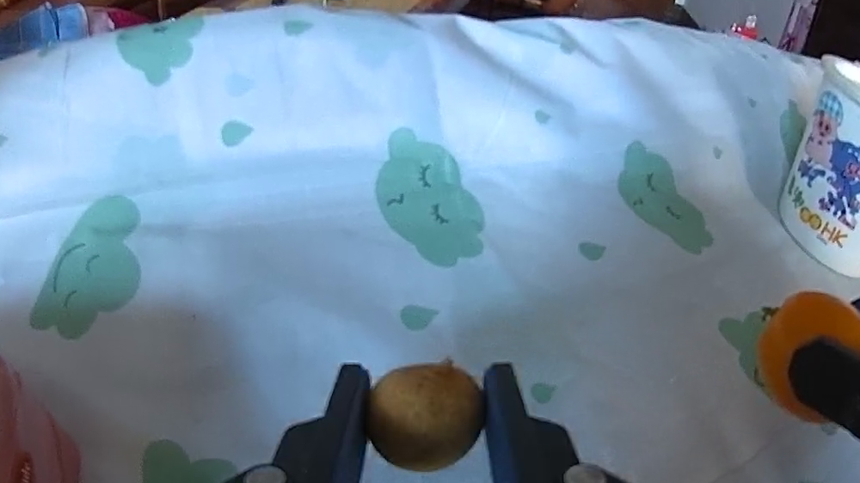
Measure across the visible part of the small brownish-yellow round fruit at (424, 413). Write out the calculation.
Physical size ~ 2.4 cm
Edge pixels: (419, 363), (431, 472)
Apparent size = sqrt((431 - 419)**2 + (472 - 363)**2) = 110 px
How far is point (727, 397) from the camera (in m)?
0.16
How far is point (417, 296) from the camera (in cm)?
19.0
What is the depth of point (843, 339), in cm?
10.7
